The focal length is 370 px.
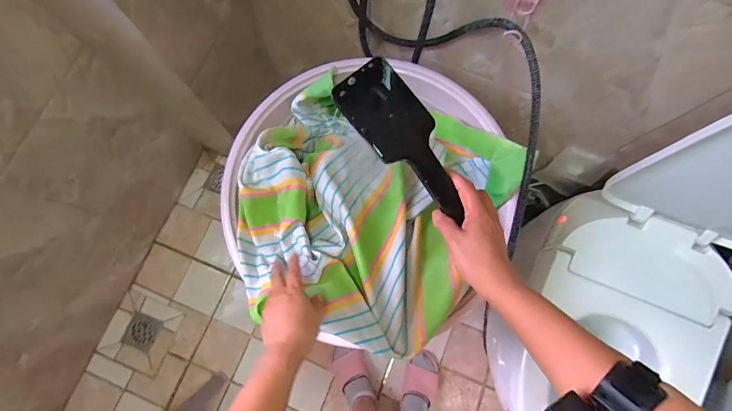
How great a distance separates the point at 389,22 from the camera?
71.0 cm

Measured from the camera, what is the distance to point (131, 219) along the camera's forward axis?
1108mm

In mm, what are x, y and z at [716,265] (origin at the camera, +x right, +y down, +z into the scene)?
(729, 125, 764)

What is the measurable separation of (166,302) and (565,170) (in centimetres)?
125.3

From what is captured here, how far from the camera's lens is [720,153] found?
2.289ft

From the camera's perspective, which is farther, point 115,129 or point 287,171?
point 115,129

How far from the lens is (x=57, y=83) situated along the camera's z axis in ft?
2.456

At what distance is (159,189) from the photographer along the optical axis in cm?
116.7

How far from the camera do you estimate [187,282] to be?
47.94 inches

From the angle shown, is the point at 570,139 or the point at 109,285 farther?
the point at 109,285

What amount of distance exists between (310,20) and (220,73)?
239 millimetres

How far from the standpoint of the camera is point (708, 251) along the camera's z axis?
76.2cm

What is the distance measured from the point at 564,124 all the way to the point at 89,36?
40.05 inches

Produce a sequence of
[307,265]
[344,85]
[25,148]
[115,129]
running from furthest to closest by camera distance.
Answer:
1. [115,129]
2. [25,148]
3. [307,265]
4. [344,85]

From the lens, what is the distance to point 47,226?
33.98 inches

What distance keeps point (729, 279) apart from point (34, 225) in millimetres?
1510

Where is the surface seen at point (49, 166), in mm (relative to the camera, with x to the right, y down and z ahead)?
(-687, -84, 798)

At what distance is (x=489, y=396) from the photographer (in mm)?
1145

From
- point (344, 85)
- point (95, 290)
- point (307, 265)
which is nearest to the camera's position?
point (344, 85)

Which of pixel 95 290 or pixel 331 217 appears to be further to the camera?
pixel 95 290

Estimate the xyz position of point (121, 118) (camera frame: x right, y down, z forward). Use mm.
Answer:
(-616, -220, 928)

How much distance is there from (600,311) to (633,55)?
565mm

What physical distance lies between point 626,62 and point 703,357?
65.0cm
